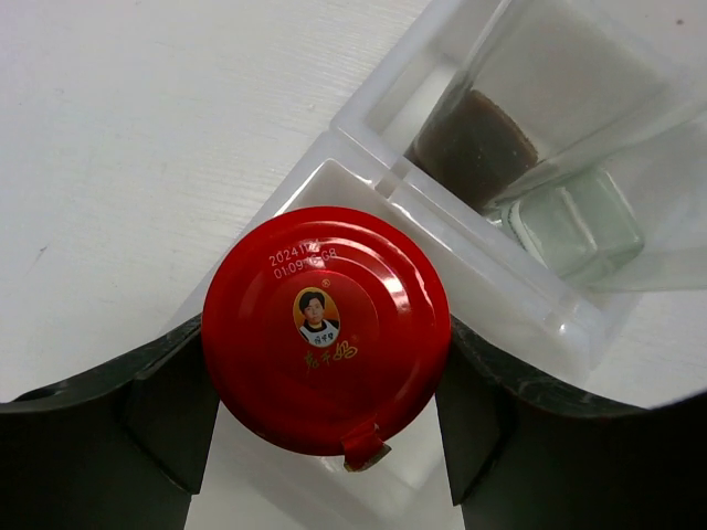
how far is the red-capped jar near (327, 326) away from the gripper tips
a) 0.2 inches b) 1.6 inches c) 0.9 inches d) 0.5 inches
b)
